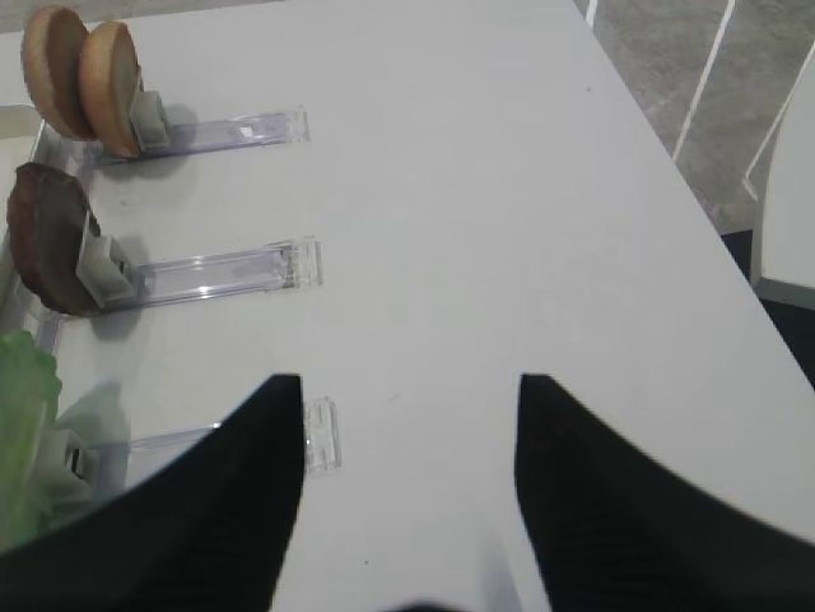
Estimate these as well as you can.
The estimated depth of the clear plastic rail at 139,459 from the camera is 33.9 centimetres.
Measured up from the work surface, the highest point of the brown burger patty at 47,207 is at 9.4 centimetres.
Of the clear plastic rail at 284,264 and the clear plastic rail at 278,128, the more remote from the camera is the clear plastic rail at 278,128.
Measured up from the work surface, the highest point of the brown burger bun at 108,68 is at 9.2 centimetres.
